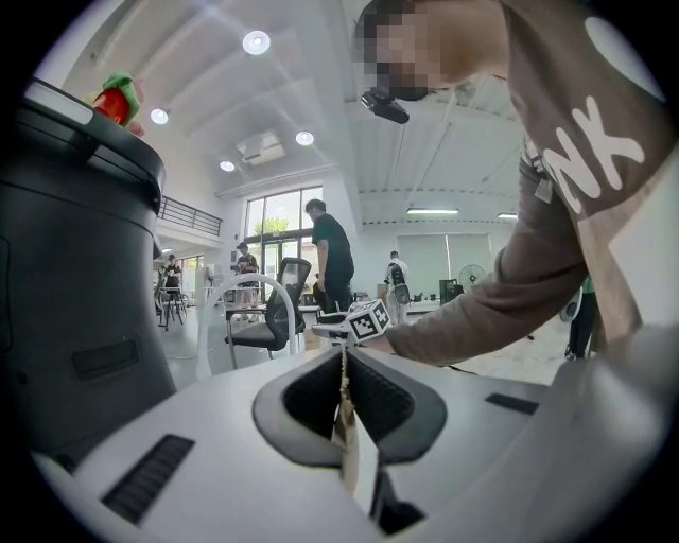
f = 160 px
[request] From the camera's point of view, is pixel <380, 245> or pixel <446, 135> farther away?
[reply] Pixel <380, 245>.
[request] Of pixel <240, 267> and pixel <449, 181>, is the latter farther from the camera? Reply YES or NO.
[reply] NO.
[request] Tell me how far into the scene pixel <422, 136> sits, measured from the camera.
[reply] Roughly 1.59 m.
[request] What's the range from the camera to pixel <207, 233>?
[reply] Roughly 5.56 m.
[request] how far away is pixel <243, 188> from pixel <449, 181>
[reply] Roughly 7.19 m.
